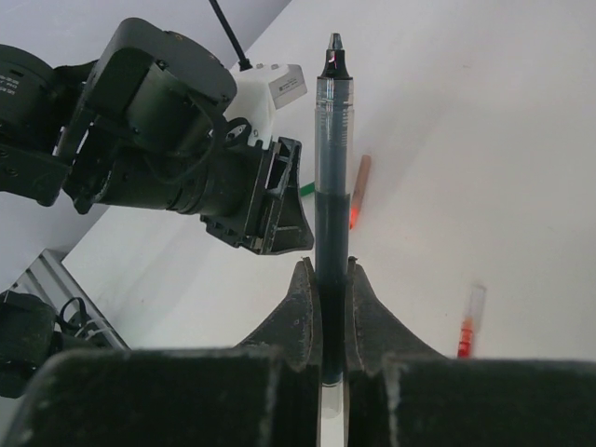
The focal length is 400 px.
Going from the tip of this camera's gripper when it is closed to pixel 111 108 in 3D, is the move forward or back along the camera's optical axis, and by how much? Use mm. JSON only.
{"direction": "forward", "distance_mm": 90}

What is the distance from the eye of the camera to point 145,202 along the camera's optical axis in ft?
0.941

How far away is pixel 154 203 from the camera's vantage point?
29.0 cm

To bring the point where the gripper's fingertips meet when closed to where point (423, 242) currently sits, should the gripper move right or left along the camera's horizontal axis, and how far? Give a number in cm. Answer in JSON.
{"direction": "right", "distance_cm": 11.3}

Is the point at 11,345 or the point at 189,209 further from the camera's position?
the point at 11,345

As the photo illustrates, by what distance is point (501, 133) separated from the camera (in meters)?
0.418

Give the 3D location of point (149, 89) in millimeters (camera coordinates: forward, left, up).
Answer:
(233, 82, 75)

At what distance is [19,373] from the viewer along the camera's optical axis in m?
0.421

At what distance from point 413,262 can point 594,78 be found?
0.923 ft

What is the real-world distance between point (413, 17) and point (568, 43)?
9.52 inches

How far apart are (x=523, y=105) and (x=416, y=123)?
0.401ft

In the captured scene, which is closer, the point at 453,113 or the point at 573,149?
the point at 573,149

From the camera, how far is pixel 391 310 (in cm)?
37.7

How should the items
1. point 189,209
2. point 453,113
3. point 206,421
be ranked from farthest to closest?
point 453,113 → point 189,209 → point 206,421

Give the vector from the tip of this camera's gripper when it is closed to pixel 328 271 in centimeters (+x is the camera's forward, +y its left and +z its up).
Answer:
(-3.5, 0.5, 0.3)

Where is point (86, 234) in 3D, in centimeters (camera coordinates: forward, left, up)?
(71.4, 35.5, -1.8)

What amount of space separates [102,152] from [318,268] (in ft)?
0.652

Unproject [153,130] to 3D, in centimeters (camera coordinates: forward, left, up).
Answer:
(24.6, 8.5, 5.5)

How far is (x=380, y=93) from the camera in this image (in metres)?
0.545

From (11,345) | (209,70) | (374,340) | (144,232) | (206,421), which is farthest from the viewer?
(144,232)

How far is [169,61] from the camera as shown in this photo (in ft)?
0.745

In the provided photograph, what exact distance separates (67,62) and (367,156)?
50.9cm

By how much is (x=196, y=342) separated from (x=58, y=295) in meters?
0.309

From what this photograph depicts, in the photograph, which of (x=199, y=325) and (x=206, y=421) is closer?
(x=206, y=421)

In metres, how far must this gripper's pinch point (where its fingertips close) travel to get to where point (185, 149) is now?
0.153

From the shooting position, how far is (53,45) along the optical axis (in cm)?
64.7

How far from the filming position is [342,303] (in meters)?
0.101
